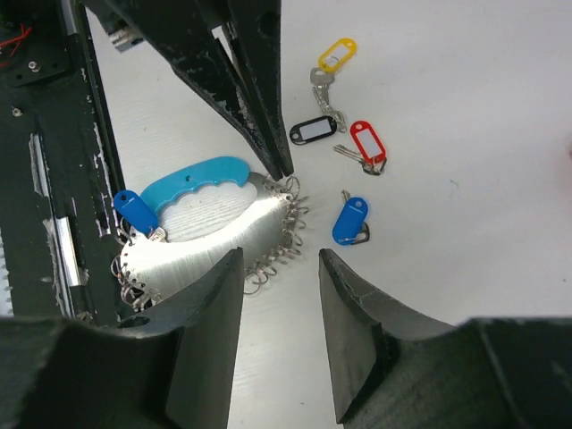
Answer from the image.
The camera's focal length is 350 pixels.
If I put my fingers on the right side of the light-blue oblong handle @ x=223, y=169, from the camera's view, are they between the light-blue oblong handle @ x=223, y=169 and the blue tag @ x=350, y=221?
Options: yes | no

yes

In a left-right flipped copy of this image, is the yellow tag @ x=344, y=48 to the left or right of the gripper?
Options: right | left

left

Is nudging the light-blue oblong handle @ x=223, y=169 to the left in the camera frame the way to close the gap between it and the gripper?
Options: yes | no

no

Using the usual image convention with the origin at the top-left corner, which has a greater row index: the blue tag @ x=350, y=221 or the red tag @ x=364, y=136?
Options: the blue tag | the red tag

the blue tag

